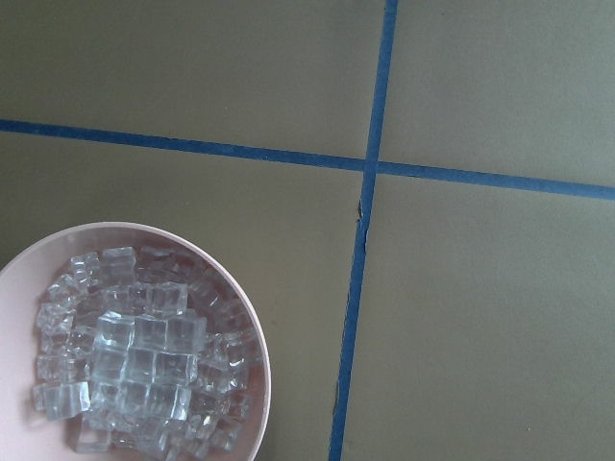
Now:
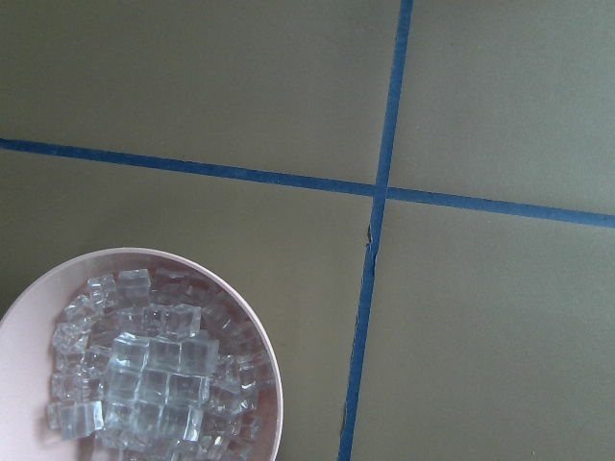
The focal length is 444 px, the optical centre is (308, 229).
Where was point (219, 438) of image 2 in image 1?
[208, 417]
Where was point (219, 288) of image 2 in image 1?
[206, 264]
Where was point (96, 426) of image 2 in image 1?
[82, 407]
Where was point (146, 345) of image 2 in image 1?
[131, 323]
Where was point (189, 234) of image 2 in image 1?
[176, 213]
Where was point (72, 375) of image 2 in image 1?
[57, 356]
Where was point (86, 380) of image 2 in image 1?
[71, 361]
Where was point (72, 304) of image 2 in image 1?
[56, 284]
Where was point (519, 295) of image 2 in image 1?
[513, 269]
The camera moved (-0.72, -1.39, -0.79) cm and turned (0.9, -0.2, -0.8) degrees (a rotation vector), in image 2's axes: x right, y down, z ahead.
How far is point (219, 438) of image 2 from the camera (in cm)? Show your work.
Match in image 1: (208, 417)
Lens distortion: small
Corrected for the turn = (208, 417) rotated by (-0.9, 0.2, 0.8) degrees = (206, 424)
Shift in y = 424 − 438 = -14 px
Pixels from centre = 424 − 229 = 195 px
Depth = (focal length × move down − pixels from centre × move ahead) / shift = (444 × (-1.39) − 195 × (-0.79)) / (-14) = (-617.16 − (-154.05)) / (-14) = -463.11 / (-14) = 33.1 cm
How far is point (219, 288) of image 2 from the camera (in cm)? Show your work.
Match in image 1: (206, 264)
Lens distortion: small
Corrected for the turn = (206, 264) rotated by (-0.9, 0.2, 0.8) degrees = (207, 270)
Shift in y = 270 − 288 = -18 px
Pixels from centre = 270 − 229 = 41 px
Depth = (focal length × move down − pixels from centre × move ahead) / shift = (444 × (-1.39) − 41 × (-0.79)) / (-18) = (-617.16 − (-32.39)) / (-18) = -584.77 / (-18) = 32.5 cm
